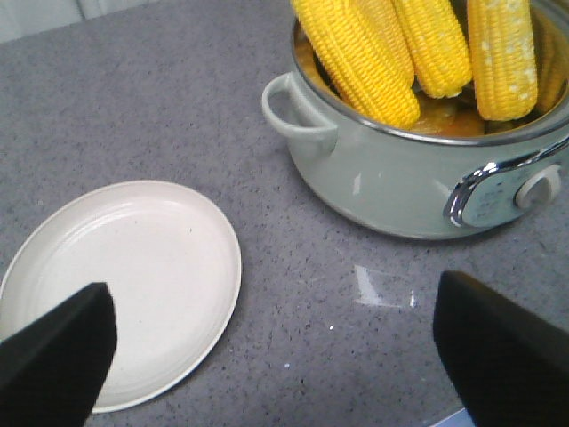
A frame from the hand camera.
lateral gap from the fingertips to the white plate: Left: 10.8cm
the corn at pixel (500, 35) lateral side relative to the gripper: Right
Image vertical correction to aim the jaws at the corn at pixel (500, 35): Up
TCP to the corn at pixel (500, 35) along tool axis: 28.1cm
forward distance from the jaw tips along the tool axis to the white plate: 26.1cm
